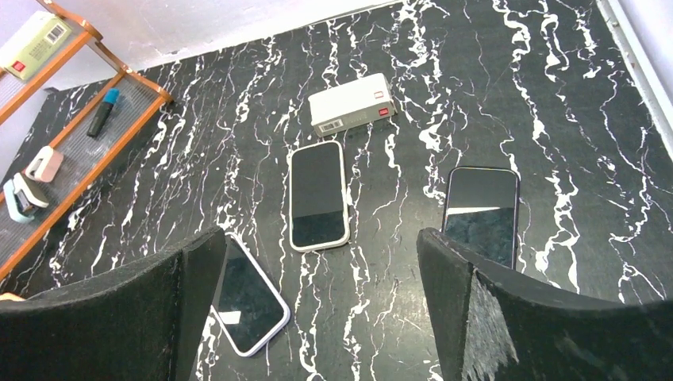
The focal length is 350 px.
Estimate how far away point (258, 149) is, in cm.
52.8
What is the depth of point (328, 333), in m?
0.376
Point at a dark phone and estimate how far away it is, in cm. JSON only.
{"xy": [480, 220], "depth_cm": 37.1}
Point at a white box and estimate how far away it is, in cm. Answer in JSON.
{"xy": [354, 103], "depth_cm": 46.6}
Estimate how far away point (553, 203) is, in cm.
36.5
